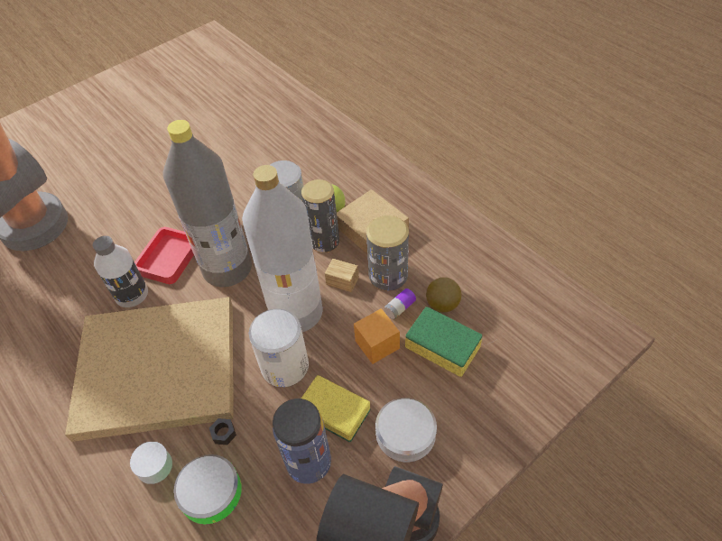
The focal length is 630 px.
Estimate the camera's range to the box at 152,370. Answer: 962 millimeters
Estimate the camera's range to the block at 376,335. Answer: 950 millimeters
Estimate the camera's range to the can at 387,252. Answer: 978 millimeters
